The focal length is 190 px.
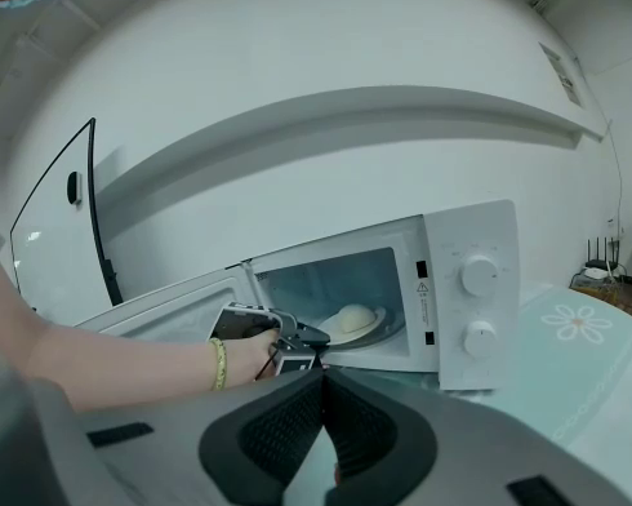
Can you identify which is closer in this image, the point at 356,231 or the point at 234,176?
the point at 356,231

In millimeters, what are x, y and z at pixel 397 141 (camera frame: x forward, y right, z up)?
(742, 345, 483)

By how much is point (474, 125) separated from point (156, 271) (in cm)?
169.3

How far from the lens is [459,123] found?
0.740 meters

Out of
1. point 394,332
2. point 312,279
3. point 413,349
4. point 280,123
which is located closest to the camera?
point 413,349

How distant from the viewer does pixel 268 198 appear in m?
0.743

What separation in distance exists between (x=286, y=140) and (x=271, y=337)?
75.1 centimetres

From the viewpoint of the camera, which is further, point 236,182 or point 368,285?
point 236,182

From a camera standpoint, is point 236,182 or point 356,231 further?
point 236,182

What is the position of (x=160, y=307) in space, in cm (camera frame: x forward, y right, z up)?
(25.5, -24.6, -8.2)

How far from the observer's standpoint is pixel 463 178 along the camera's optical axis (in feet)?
2.484

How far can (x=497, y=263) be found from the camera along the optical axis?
0.508 feet

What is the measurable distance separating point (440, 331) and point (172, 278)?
3.145 feet

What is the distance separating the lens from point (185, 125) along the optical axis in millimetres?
564

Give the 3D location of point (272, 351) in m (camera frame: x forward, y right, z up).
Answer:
(0.216, -0.053, -0.119)

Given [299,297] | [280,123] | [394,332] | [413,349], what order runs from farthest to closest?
[280,123], [299,297], [394,332], [413,349]

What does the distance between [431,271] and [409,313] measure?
69 mm

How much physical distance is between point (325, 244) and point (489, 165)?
1.073m

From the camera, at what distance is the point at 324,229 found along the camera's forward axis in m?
0.756

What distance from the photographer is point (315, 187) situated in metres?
0.746

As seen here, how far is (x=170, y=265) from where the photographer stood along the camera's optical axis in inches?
29.30

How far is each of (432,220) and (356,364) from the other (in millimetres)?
279

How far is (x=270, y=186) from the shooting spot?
74.0 cm
